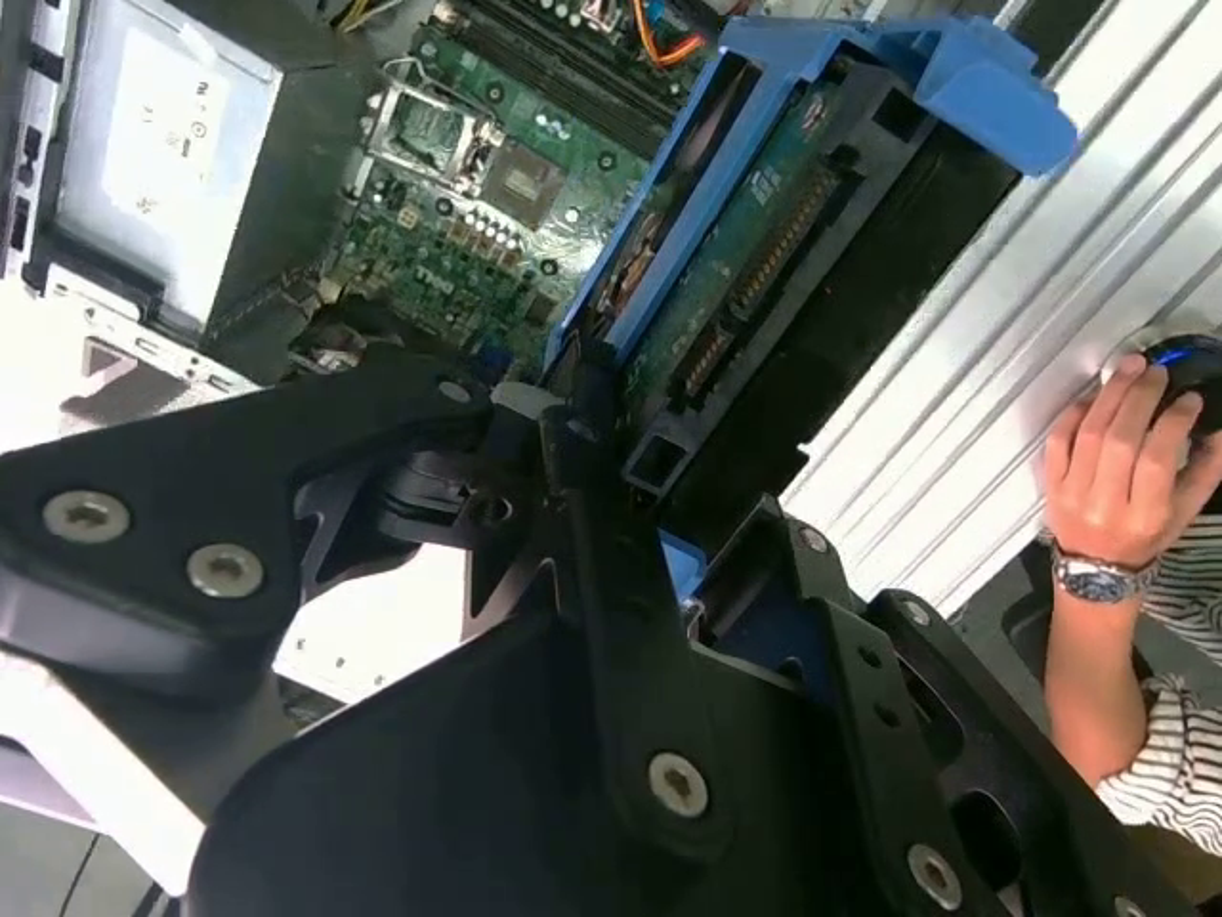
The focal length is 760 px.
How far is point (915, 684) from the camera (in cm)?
11.3
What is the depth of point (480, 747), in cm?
6.9
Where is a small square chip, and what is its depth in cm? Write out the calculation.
Position in the image: (524, 182)
Edge pixels: (492, 167), (555, 203)
Apparent size = √((555 − 492)² + (203 − 167)²) = 73 px
Real size ≈ 4.3 cm
Depth = focal length × real size / apparent size = 760 × 4.3 / 73 = 44.8 cm
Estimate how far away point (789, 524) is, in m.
0.13
